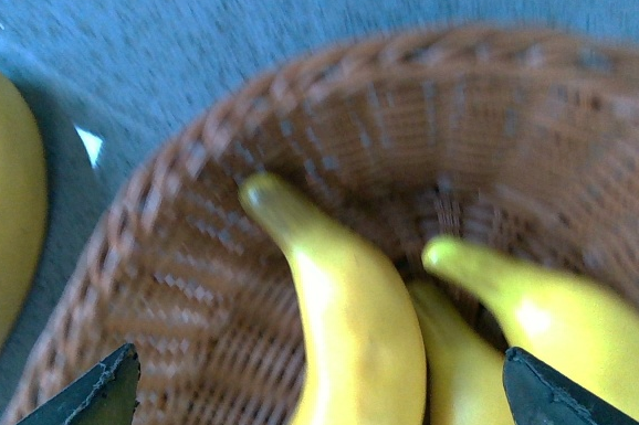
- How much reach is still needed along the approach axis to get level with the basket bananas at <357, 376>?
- 0.8 in
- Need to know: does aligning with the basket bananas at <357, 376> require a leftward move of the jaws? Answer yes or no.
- No
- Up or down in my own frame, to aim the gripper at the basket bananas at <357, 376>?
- Down
